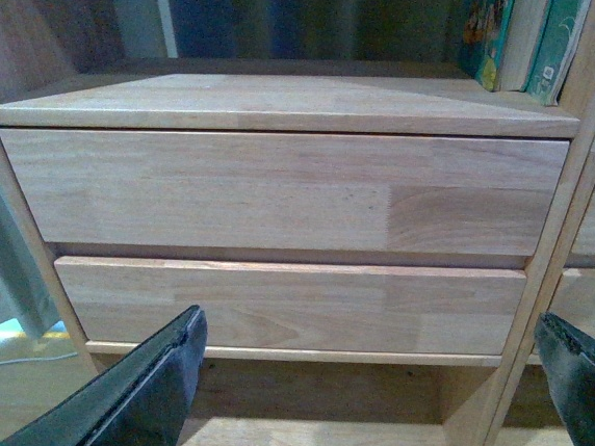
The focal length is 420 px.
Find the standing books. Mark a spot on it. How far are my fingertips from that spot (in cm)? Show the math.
Where the fingertips would meet: pixel (368, 324), depth: about 10.2 cm
Standing books: pixel (520, 35), depth: about 43.5 cm
Forward = object depth - fingertip depth = 43.5 - 10.2 = 33.3 cm
Right of the fingertips: about 19.0 cm
Down from the fingertips: about -23.5 cm
Total distance = sqrt(forward^2 + right^2 + down^2) = sqrt(33.3^2 + 19.0^2 + (-23.5)^2) = 45.0 cm
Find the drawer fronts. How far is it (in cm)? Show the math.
Pixel: (292, 190)
Edges: (23, 192), (548, 204)
Size in pixels = sqrt((548 - 23)^2 + (204 - 192)^2) = 525 px
Physical size: about 56.2 cm
Depth = focal length * physical size / size in pixels = 420 * 56.2 / 525 = 45.0 cm
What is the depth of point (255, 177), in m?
0.423
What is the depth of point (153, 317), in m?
0.541
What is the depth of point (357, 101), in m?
0.427
